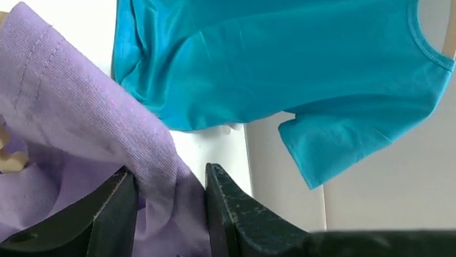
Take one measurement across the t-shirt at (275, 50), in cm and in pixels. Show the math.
Real size ≈ 43.8 cm
Edges: (115, 50), (436, 50)
Size in the image = 436 - 115 = 321 px
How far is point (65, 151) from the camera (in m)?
0.166
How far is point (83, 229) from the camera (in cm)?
7.8
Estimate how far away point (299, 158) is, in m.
0.540
